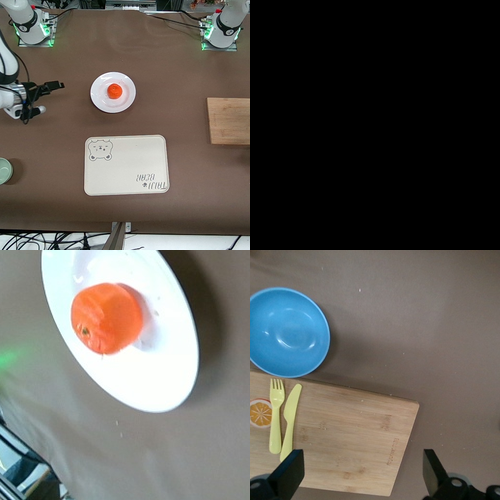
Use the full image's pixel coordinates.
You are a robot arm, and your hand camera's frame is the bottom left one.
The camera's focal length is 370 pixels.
Question: Need depth of the spot at x=222, y=318 from the camera.
Answer: around 0.322 metres

Question: Okay, the spot at x=35, y=281 versus the spot at x=229, y=489: which one's closer to the camera?
Answer: the spot at x=229, y=489

Question: How long would a straight line from the plate at x=163, y=380 to the spot at x=222, y=318 be?
Answer: around 0.099 metres

Question: Quick one: depth of the plate at x=163, y=380?
Answer: around 0.389 metres

